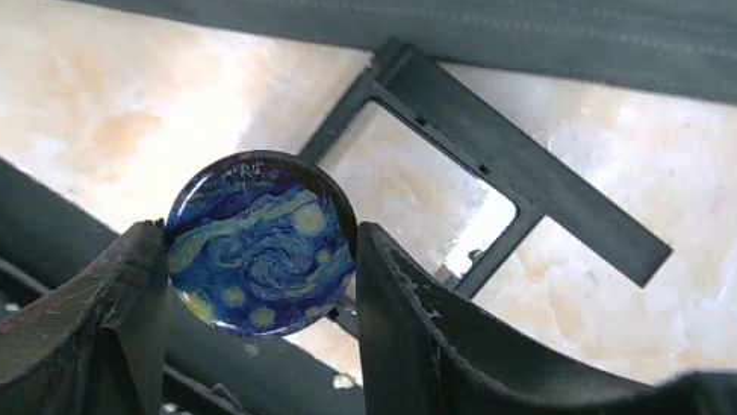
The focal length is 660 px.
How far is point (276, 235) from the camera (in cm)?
14.3
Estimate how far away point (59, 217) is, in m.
0.22
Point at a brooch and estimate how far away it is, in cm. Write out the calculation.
Location: (258, 244)
Edge pixels: (256, 150), (267, 336)
Size in the image = √((267 - 256)² + (336 - 150)²) = 186 px
Actual size ≈ 4.1 cm
Distance = focal length · actual size / size in the image = 660 · 4.1 / 186 = 14.5 cm
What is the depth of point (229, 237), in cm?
14.3
